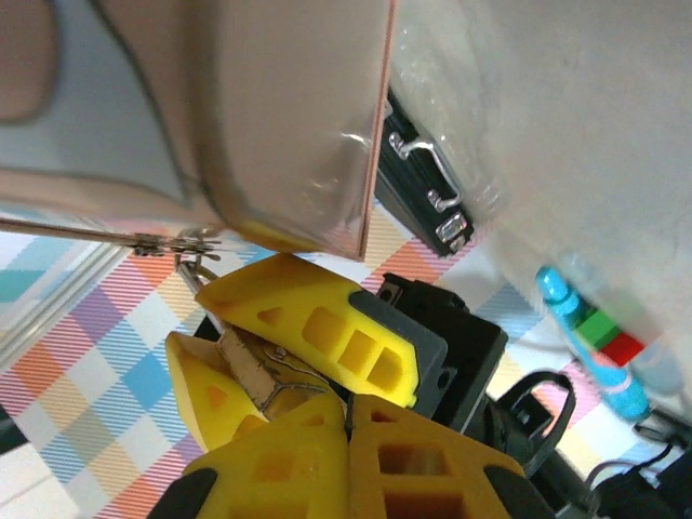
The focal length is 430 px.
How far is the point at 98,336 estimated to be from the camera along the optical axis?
2.723 ft

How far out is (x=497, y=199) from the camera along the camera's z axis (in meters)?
0.434

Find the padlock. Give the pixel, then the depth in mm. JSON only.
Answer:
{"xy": [244, 369], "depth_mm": 102}

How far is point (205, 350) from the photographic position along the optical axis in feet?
0.345

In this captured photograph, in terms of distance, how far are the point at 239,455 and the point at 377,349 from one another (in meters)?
0.056

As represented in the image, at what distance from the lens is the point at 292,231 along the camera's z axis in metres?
0.101

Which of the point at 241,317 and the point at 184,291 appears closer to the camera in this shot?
the point at 241,317

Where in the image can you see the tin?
[271, 108]

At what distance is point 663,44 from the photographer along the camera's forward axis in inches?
5.98

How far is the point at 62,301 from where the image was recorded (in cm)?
82.3

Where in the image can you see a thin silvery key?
(193, 278)

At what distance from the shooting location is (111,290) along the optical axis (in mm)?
835

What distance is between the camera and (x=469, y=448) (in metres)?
0.068

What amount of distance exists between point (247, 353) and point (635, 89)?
190 mm

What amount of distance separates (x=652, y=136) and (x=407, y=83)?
0.831 ft

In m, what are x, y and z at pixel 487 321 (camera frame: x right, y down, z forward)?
(0.049, 0.021, 0.143)

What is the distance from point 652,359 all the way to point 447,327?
36.5 cm

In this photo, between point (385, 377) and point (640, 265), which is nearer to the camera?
point (385, 377)

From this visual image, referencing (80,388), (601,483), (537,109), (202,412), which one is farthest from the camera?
(80,388)

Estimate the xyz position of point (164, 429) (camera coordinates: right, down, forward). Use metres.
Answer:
(-0.336, 0.322, 0.804)
